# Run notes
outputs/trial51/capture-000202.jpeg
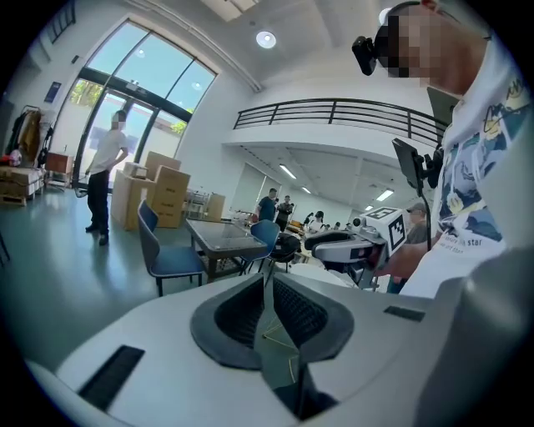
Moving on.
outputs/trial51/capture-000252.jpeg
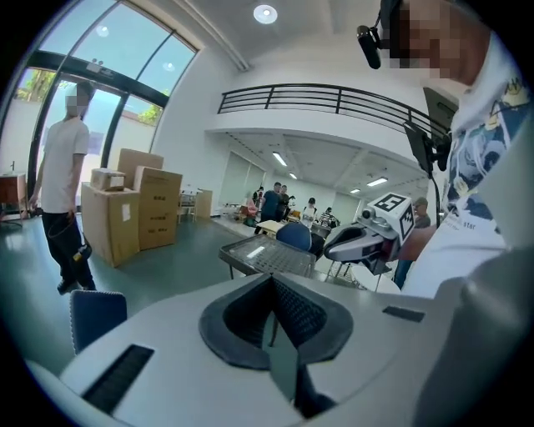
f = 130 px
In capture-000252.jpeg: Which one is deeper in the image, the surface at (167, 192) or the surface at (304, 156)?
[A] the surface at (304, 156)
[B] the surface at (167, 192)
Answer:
[A]
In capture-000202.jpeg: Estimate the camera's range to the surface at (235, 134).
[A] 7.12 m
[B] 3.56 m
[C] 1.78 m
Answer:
[B]
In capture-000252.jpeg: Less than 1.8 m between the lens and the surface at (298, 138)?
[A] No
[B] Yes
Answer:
[A]
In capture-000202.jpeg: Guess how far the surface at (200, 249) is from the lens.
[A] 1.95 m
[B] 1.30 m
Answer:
[A]
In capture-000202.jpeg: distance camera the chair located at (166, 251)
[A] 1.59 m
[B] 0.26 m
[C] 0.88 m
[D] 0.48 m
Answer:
[C]
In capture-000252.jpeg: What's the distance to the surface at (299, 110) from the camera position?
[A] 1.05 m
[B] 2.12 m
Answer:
[B]
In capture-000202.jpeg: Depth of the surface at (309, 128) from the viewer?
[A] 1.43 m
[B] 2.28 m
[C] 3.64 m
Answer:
[B]
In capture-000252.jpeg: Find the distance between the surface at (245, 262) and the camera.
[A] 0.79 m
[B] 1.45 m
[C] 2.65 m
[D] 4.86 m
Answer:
[A]
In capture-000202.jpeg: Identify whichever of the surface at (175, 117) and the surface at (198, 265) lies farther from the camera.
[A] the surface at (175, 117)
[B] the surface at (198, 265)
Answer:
[A]
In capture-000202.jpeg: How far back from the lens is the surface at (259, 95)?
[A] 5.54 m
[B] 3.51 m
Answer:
[B]
